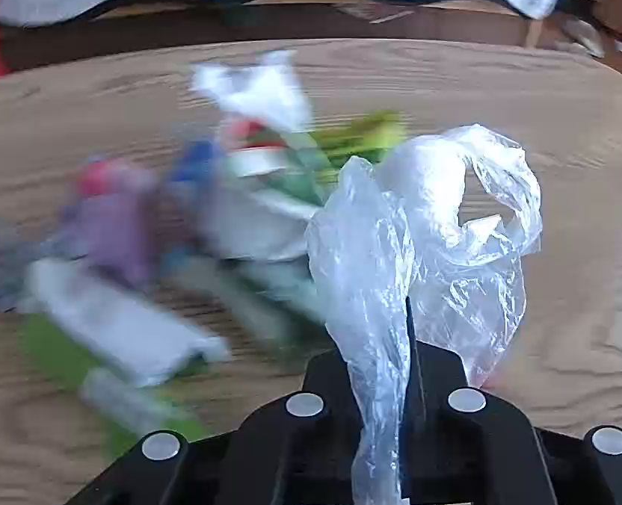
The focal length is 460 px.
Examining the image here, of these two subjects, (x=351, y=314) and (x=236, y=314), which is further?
(x=236, y=314)

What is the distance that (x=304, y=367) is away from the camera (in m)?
0.244

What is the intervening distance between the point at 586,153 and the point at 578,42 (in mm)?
1658

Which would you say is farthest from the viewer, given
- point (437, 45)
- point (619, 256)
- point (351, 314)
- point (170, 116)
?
point (437, 45)

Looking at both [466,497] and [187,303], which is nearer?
[466,497]

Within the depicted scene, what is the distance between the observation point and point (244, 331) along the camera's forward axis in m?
0.255

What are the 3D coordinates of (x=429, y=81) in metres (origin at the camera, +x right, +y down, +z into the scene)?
(0.116, -0.170, 0.424)

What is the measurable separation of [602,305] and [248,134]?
256 millimetres

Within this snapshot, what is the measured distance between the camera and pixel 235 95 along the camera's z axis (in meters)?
0.282

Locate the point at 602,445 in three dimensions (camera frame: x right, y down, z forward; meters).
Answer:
(0.046, 0.034, 0.060)

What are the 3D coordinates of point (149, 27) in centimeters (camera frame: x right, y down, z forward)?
(-39.3, -50.6, 93.3)

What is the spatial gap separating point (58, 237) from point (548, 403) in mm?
307

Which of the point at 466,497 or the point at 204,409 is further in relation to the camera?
the point at 204,409

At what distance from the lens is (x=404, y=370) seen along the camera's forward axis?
0.093 m

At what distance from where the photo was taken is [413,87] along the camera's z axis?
0.416 m

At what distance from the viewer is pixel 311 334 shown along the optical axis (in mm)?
252

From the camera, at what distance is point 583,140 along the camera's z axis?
15.25 inches

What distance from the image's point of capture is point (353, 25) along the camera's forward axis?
1437mm

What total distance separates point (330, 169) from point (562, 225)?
0.625 ft

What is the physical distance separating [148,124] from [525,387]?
342 mm

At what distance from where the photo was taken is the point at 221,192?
0.683 feet

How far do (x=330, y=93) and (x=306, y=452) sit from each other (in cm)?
37.1

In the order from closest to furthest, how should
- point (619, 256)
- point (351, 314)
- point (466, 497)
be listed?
point (466, 497) < point (351, 314) < point (619, 256)
